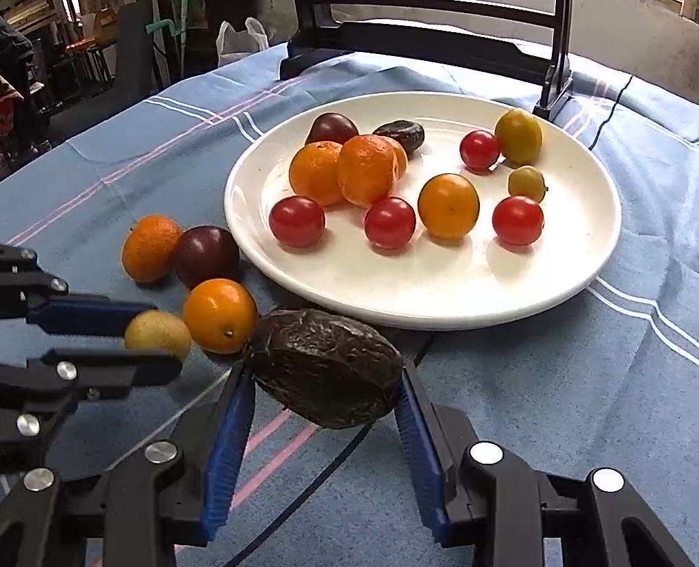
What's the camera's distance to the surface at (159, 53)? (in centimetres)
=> The surface at (159, 53) sits about 173.1 cm away.
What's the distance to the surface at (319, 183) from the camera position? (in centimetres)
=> About 26.0 cm.
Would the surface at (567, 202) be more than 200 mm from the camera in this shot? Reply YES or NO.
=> YES.
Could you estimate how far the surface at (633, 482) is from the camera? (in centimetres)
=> Its depth is about 13.9 cm.
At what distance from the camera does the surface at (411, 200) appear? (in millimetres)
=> The surface at (411, 200) sits about 280 mm away.
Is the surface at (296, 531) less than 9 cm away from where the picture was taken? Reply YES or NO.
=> NO.
